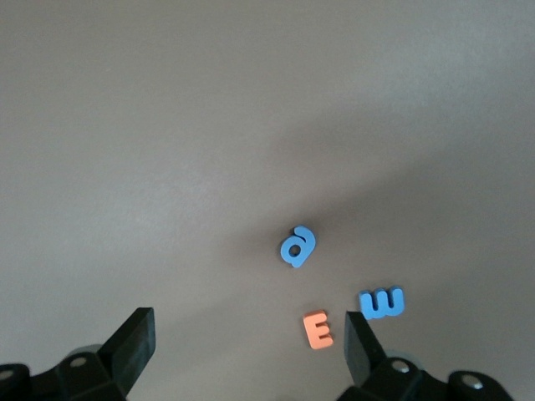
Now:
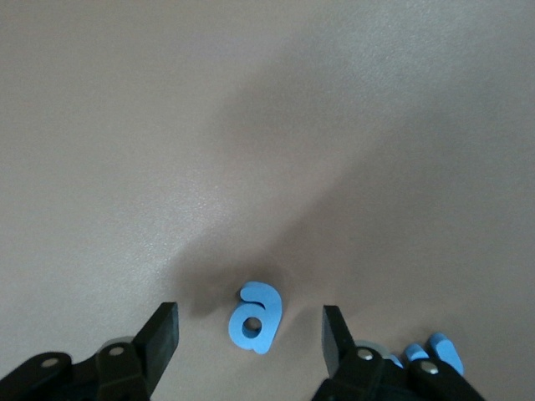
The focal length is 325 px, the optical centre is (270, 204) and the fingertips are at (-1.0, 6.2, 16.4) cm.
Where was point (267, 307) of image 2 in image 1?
[307, 241]
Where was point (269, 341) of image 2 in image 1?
[303, 261]
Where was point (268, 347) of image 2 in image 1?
[301, 264]
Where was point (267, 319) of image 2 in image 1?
[305, 248]
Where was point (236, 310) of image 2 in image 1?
[288, 239]
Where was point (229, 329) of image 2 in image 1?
[281, 249]
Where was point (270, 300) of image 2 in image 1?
[310, 237]
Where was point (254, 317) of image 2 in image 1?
[297, 245]
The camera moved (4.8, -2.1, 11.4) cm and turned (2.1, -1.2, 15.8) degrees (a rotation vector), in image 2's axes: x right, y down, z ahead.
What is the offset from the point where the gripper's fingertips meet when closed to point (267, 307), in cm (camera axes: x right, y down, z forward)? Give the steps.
In image 1: (307, 241)
Lens distortion: small
With the camera's turn undone = (307, 241) rotated by (-2.1, 1.2, -15.8) degrees = (324, 241)
Shift in y = 241 - 307 = -66 px
Pixels from centre = 241 - 204 = 37 px
Depth = (focal length * move down - pixels from centre * move ahead) / shift = (325 * (-2.1) - 37 * 11.4) / (-66) = (-682.5 - 421.8) / (-66) = -1104.3 / (-66) = 16.7 cm
Right of the camera = (x - centre x) * depth / focal length = (267 - 270) * 16.7 / 325 = -0.2 cm
Down from the camera = (y - centre y) * depth / focal length = (307 - 204) * 16.7 / 325 = 5.3 cm
From the fingertips = (right, down, depth) - fingertips = (-0.2, 5.3, 16.7) - (-1.0, 6.2, 16.4) = (0.8, -0.9, 0.3) cm
Between the fingers? yes
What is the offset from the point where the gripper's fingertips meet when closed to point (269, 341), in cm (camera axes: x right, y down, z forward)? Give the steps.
In image 1: (303, 261)
Lens distortion: small
With the camera's turn undone = (303, 261) rotated by (-2.1, 1.2, -15.8) degrees = (326, 261)
Shift in y = 261 - 341 = -80 px
Pixels from centre = 261 - 204 = 57 px
Depth = (focal length * move down - pixels from centre * move ahead) / shift = (325 * (-2.1) - 57 * 11.4) / (-80) = (-682.5 - 649.8) / (-80) = -1332.3 / (-80) = 16.7 cm
Right of the camera = (x - centre x) * depth / focal length = (269 - 270) * 16.7 / 325 = -0.1 cm
Down from the camera = (y - centre y) * depth / focal length = (341 - 204) * 16.7 / 325 = 7.0 cm
From the fingertips = (right, down, depth) - fingertips = (-0.1, 7.0, 16.7) - (-1.0, 6.2, 16.4) = (0.9, 0.8, 0.3) cm
Between the fingers? yes
